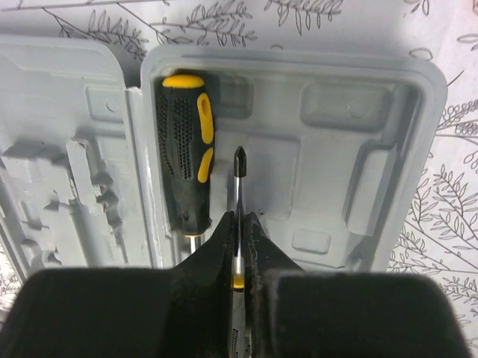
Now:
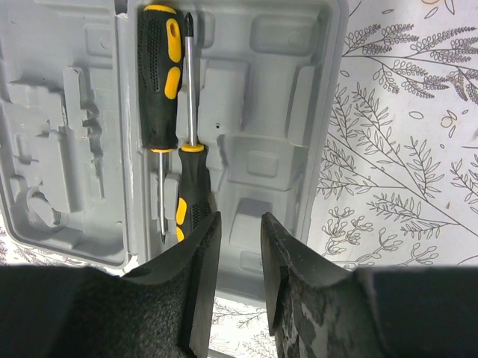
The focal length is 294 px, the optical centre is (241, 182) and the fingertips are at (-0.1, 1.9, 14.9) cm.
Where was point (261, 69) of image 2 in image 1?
[314, 146]
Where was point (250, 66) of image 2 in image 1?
[300, 144]
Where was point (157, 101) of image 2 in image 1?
[189, 188]
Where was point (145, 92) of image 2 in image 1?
[172, 178]
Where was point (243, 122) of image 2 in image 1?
[292, 208]
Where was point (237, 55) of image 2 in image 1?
[284, 130]
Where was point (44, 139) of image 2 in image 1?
[54, 212]
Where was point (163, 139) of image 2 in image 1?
[197, 225]
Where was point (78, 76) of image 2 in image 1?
[85, 150]
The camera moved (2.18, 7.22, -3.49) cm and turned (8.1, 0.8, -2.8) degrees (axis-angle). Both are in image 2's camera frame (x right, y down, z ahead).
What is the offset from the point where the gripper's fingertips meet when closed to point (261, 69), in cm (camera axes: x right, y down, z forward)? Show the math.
In image 1: (314, 146)
Lens distortion: small
Without the rotation = (314, 146) rotated by (-8.1, -0.8, 2.8) degrees = (310, 191)
Disparity in y = 191 - 69 = 122 px
Pixels from centre = 191 - 182 = 9 px
Depth = (focal length × move down - pixels from centre × move ahead) / disparity = (294 × 7.22 - 9 × (-3.49)) / 122 = (2122.68 - (-31.41)) / 122 = 2154.09 / 122 = 17.7 cm
Right of the camera = (x - centre x) × depth / focal length = (261 - 241) × 17.7 / 294 = 1.2 cm
Down from the camera = (y - centre y) × depth / focal length = (69 - 182) × 17.7 / 294 = -6.8 cm
From the fingertips = (right, down, depth) - fingertips = (1.2, -6.8, 17.7) - (-0.1, 1.9, 14.9) = (1.3, -8.7, 2.8) cm
Between the fingers? no
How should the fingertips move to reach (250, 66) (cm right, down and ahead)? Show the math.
In image 1: (300, 144)
Lens distortion: small
Without the rotation = (300, 144) rotated by (-8.1, -0.8, 2.8) degrees = (296, 189)
Disparity in y = 189 - 66 = 123 px
Pixels from centre = 189 - 182 = 7 px
Depth = (focal length × move down - pixels from centre × move ahead) / disparity = (294 × 7.22 - 7 × (-3.49)) / 123 = (2122.68 - (-24.43)) / 123 = 2147.11 / 123 = 17.5 cm
Right of the camera = (x - centre x) × depth / focal length = (250 - 241) × 17.5 / 294 = 0.5 cm
Down from the camera = (y - centre y) × depth / focal length = (66 - 182) × 17.5 / 294 = -6.9 cm
From the fingertips = (right, down, depth) - fingertips = (0.5, -6.9, 17.5) - (-0.1, 1.9, 14.9) = (0.6, -8.8, 2.6) cm
Between the fingers? no
